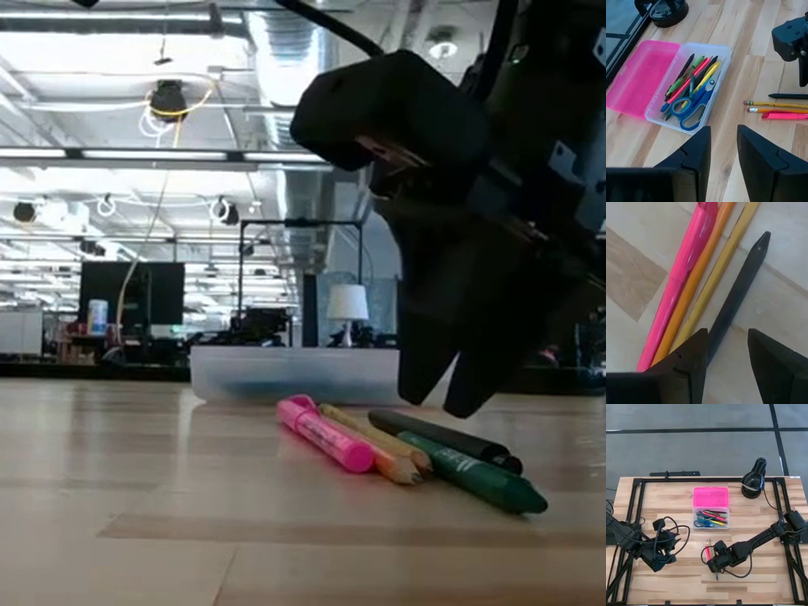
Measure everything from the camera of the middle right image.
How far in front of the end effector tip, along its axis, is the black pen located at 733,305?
1.7 cm along the approach axis.
